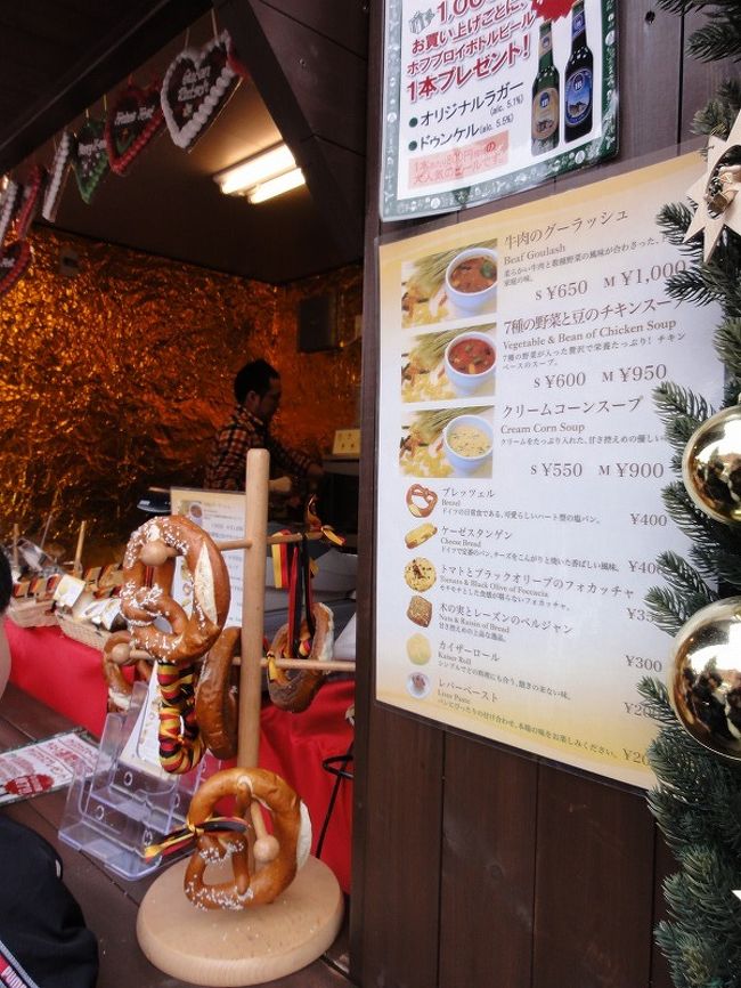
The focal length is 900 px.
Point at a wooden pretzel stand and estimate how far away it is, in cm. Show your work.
Location: (310, 888)
Edge pixels: (237, 984), (265, 450)
Apparent span = √((265 − 237)² + (984 − 450)²) = 535 px
Real span ≈ 55.3 cm
Depth = focal length × real span ÷ apparent span = 900 × 55.3 ÷ 535 = 93.0 cm
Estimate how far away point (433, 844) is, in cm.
85.5
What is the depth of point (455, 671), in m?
0.831
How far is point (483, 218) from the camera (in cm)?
81.0
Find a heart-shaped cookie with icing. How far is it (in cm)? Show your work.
Location: (198, 89)
Edge pixels: (173, 140), (227, 31)
Apparent span = √((227 − 173)² + (140 − 31)²) = 122 px
Real span ≈ 16.6 cm
Depth = focal length × real span ÷ apparent span = 900 × 16.6 ÷ 122 = 122.5 cm
